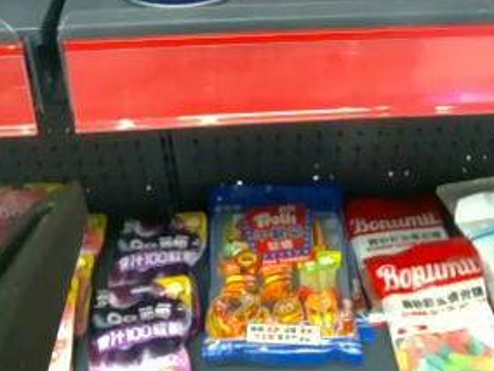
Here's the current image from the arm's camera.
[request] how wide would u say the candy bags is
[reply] 15.1 cm
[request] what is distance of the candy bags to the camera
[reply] 62.0 cm
